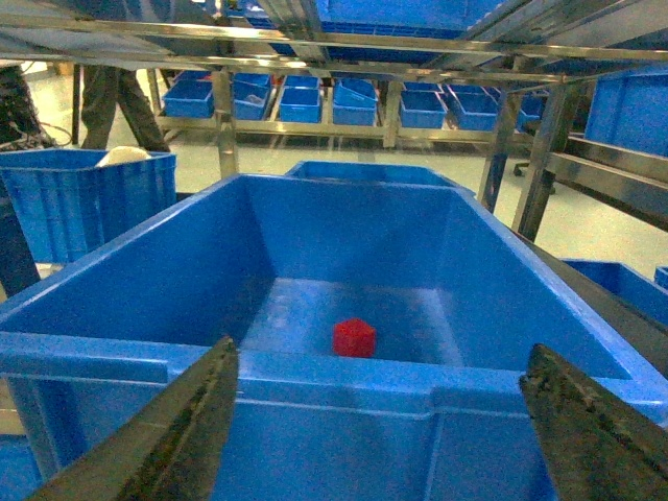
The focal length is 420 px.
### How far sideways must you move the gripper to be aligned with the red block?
Left by 0.3cm.

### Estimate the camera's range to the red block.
Roughly 47.1cm.

